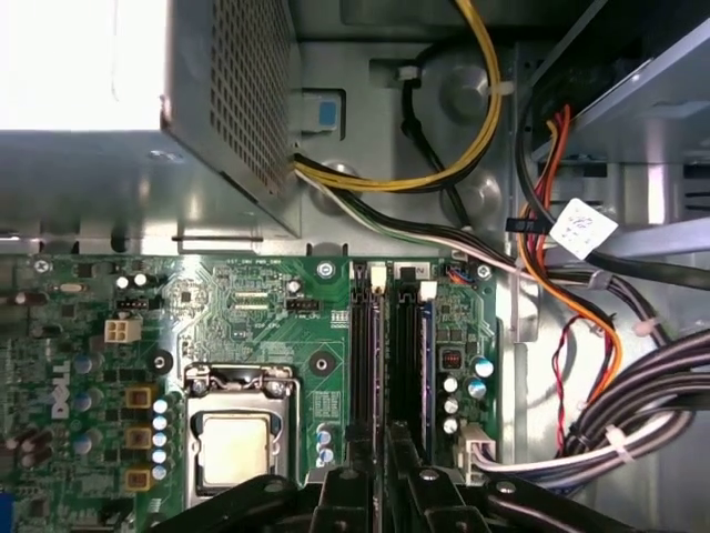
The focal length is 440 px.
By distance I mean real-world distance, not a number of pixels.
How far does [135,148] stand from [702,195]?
24.5 cm

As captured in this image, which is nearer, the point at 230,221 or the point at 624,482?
the point at 230,221

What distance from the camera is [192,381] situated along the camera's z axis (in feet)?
0.649

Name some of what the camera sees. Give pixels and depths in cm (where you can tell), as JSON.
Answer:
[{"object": "CPU socket", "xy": [234, 443], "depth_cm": 19.5}, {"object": "motherboard", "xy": [279, 323], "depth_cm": 20.2}, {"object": "orange cables", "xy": [556, 288]}]

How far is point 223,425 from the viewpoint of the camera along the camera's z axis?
19.5cm

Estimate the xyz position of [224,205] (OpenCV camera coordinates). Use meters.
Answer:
(-0.036, -0.019, 0.125)

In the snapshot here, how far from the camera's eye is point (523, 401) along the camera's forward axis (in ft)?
0.693

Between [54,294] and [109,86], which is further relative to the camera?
[54,294]

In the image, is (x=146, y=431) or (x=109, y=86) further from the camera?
(x=146, y=431)

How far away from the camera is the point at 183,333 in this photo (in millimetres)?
202

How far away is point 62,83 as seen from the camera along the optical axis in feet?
0.206

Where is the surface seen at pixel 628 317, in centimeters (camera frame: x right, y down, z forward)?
(13.7, 2.3, 21.8)

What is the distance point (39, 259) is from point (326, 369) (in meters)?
0.144

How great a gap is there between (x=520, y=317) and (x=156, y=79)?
18.7 centimetres

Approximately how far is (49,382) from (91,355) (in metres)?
0.024

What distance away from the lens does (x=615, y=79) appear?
0.141m

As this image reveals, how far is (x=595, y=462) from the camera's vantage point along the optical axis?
0.137m

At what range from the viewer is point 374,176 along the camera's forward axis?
21.5 centimetres
